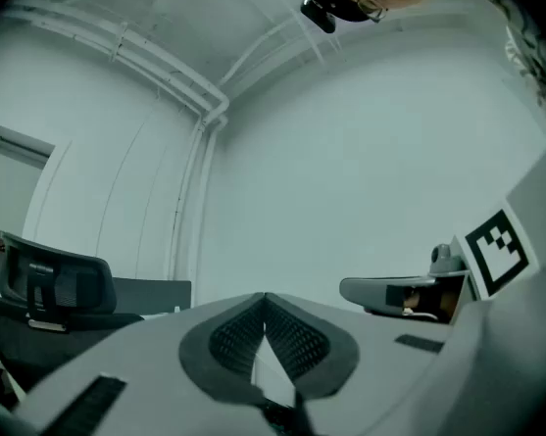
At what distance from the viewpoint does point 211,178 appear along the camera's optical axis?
5.022 feet

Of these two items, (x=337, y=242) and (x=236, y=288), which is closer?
(x=337, y=242)

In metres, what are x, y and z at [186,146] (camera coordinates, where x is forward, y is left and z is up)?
(1.294, 0.871, 0.741)

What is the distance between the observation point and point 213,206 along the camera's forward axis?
148.7 centimetres

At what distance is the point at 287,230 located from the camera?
0.982 metres

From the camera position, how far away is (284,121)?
1.291 meters

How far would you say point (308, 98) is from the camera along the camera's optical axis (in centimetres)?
121.0

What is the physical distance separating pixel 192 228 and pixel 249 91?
211.7cm

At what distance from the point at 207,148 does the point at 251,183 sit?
0.752m

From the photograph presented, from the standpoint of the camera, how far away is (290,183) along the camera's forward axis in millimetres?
1067

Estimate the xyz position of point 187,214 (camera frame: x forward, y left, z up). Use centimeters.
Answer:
(123.4, 78.0, 4.0)

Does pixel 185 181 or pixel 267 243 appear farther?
pixel 185 181

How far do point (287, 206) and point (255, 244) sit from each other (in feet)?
1.234

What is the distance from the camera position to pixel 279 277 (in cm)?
91.8

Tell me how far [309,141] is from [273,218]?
26.07 inches

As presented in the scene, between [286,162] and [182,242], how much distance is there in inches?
43.54

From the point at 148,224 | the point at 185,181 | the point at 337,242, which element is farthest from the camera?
the point at 185,181

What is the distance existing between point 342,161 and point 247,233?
0.873 m

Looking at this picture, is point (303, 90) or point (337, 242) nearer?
point (337, 242)

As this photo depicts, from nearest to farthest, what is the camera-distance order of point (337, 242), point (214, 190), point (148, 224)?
1. point (337, 242)
2. point (148, 224)
3. point (214, 190)

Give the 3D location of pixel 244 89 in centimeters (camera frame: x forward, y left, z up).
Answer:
(162.8, 36.2, 174.7)

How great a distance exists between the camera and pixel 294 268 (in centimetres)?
88.1

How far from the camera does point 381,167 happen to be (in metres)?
0.734
